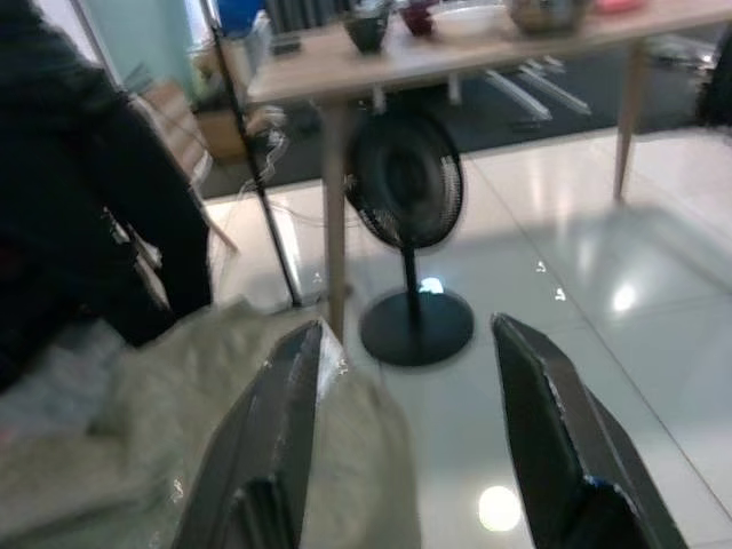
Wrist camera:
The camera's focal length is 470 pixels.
Has the point at (x=341, y=101) got more than 400 millimetres of space between it and the camera? (yes/no)
yes

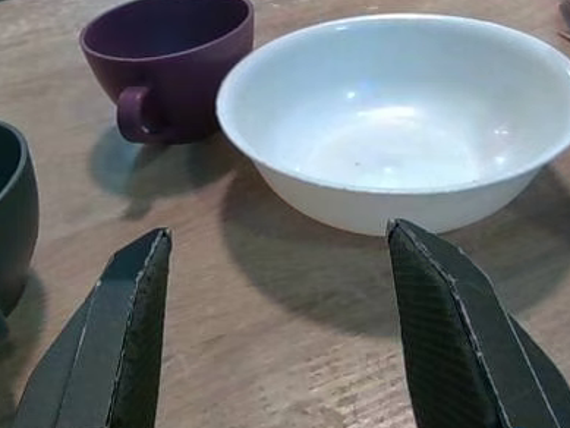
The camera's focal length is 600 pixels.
Has the point at (x=132, y=337) got more than 150 millimetres of space between it and the camera? (yes/no)
no

